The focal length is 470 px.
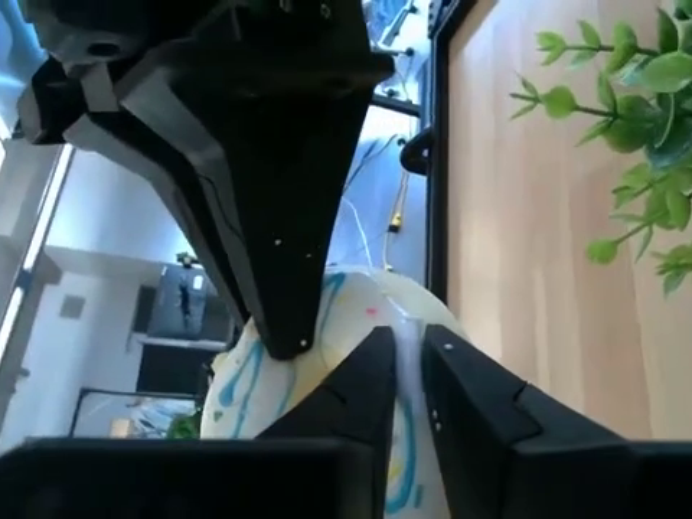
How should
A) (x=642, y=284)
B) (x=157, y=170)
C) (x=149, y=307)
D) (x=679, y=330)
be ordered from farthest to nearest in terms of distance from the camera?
(x=149, y=307)
(x=642, y=284)
(x=679, y=330)
(x=157, y=170)

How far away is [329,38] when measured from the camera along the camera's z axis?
0.334ft

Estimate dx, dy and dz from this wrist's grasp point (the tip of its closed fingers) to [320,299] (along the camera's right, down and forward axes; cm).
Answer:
(-2.3, -1.0, 1.9)

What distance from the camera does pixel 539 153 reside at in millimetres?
384

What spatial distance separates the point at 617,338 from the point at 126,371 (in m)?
3.76

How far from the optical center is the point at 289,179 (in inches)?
4.42

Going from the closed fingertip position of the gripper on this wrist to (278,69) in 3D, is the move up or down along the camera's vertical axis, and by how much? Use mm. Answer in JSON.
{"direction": "up", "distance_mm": 59}

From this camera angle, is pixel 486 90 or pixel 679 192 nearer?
pixel 679 192

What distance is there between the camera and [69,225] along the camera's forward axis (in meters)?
3.69

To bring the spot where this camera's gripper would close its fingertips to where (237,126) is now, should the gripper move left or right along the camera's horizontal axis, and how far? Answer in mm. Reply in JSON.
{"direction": "left", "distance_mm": 39}

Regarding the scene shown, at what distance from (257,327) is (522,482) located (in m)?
0.08

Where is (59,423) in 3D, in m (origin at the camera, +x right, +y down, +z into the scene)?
(-2.003, 1.149, 3.338)

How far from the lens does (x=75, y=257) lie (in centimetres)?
365.8

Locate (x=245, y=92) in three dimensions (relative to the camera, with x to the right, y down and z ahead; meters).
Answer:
(-0.021, -0.035, 0.100)

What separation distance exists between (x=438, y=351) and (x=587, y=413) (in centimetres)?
25.0

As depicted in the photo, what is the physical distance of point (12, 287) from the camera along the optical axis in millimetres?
3547

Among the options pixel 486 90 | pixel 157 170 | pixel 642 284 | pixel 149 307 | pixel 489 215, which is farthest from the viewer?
pixel 149 307

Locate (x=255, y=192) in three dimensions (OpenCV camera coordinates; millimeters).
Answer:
(-21, -15, 109)

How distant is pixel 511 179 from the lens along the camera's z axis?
42.3 cm

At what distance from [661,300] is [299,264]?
226 mm

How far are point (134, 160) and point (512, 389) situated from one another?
0.344 feet

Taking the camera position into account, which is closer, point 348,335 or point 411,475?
point 411,475

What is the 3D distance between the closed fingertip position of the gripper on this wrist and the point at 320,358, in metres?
0.03

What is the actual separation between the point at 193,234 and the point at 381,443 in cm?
8.2

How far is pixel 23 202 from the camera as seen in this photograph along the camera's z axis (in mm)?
3678

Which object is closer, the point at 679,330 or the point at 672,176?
the point at 672,176

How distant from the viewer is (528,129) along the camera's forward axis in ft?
1.34
